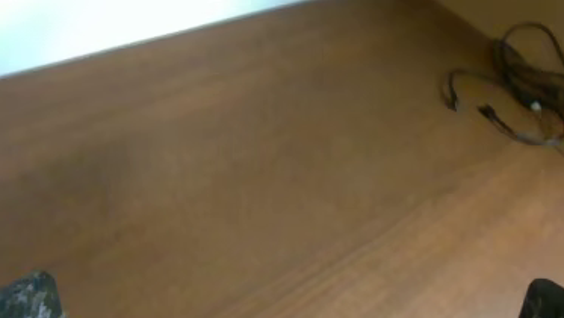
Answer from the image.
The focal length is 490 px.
Prompt: Tell which is farther away: the spot at pixel (177, 50) or the spot at pixel (114, 168).
a) the spot at pixel (177, 50) b) the spot at pixel (114, 168)
Response: a

Prompt: Between the spot at pixel (554, 62) and the spot at pixel (111, 82), which is at greater depth?
a) the spot at pixel (554, 62) b) the spot at pixel (111, 82)
Response: a

Prompt: distance from camera to the spot at pixel (285, 291)?
a) 0.484 metres b) 0.701 metres c) 1.014 metres
Response: a

